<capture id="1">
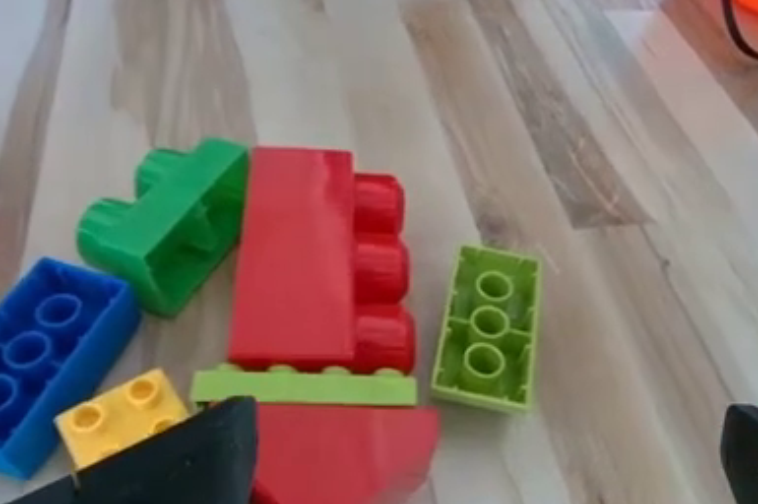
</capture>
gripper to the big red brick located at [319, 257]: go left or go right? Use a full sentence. For alignment with the big red brick located at [319, 257], the direction of travel is left.
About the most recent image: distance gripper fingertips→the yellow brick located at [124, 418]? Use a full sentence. The distance from the fingertips to the yellow brick located at [124, 418] is 125 mm.
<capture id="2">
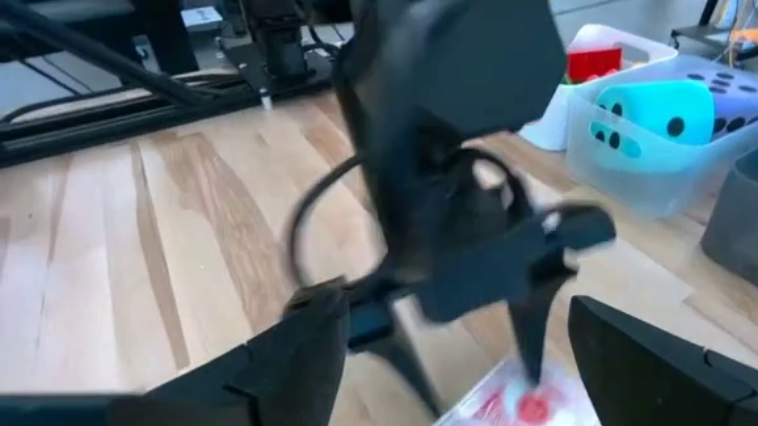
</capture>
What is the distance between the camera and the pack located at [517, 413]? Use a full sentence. Looking through the camera, the pack located at [517, 413] is about 262 mm away.
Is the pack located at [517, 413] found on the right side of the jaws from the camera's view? yes
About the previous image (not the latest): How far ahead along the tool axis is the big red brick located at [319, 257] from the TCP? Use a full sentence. In the gripper's forward direction, the gap from the tips to the big red brick located at [319, 257] measures 113 mm.
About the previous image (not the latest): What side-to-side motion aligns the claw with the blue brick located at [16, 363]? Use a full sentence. For the fingers to line up with the blue brick located at [16, 363], the hand should shift 137 mm to the left.
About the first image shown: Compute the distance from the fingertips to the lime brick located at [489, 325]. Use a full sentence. Measured from the fingertips, the lime brick located at [489, 325] is 118 mm away.
